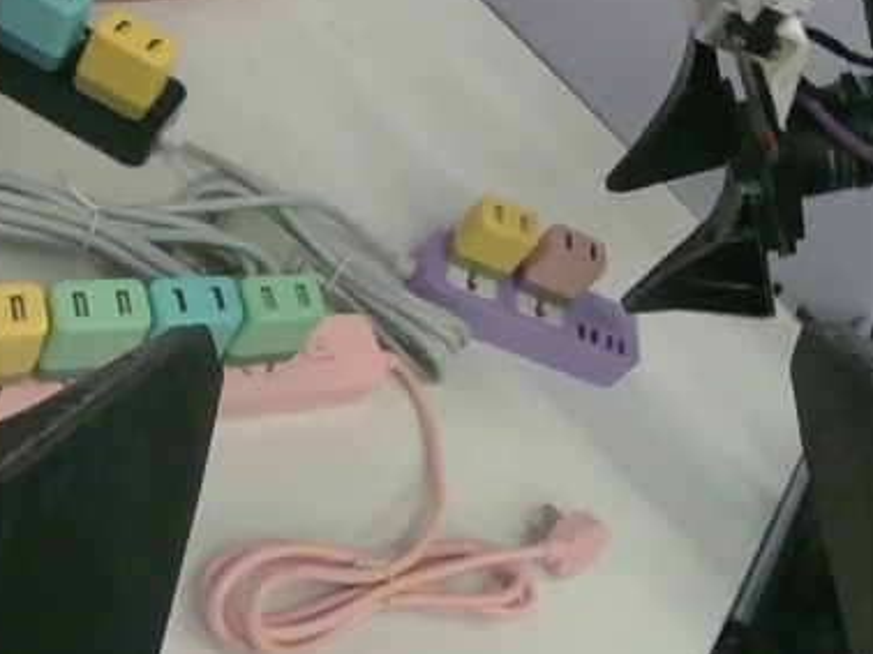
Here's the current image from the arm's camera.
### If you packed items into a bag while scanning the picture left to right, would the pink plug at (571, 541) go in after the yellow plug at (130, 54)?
Yes

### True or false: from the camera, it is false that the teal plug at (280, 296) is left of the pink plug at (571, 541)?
False

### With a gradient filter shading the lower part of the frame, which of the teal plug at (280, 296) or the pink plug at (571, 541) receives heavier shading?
The pink plug

